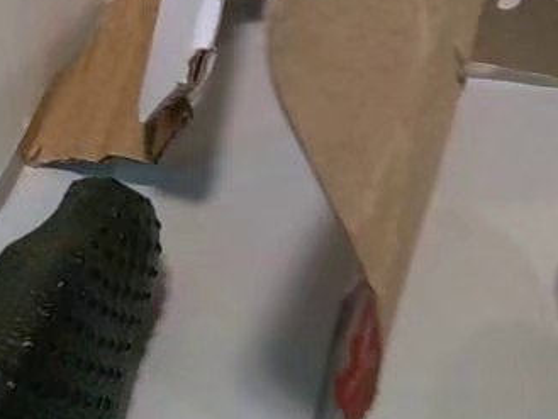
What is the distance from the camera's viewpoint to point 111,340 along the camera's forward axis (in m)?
0.087

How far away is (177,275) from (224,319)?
1.2 centimetres

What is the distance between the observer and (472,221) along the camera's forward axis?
0.125 metres

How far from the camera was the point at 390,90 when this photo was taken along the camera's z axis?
0.064 metres

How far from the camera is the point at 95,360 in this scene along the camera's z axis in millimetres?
81

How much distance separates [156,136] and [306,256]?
0.107ft

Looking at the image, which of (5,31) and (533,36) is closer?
(5,31)

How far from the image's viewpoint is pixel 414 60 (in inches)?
2.72

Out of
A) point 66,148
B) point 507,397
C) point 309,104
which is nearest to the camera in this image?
point 309,104

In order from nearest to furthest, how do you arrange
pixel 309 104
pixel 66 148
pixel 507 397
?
1. pixel 309 104
2. pixel 507 397
3. pixel 66 148

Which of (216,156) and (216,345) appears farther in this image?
(216,156)

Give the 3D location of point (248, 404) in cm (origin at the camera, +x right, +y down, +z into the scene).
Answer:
(-0.4, 2.7, 9.9)

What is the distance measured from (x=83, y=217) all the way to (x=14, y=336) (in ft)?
0.066

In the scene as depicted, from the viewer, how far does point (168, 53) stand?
113mm

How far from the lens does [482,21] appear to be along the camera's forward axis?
5.76 inches

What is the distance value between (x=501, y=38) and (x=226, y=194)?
7.3 cm

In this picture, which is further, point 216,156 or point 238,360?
point 216,156

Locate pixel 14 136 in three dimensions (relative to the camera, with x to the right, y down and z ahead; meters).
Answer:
(-0.047, -0.013, 0.126)

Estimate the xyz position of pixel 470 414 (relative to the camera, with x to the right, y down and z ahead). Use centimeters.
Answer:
(2.7, 2.9, 9.8)

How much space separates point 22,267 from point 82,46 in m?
0.081

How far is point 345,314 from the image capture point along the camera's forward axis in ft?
0.352

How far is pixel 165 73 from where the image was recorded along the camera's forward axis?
11.1 cm

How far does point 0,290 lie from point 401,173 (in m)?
0.042
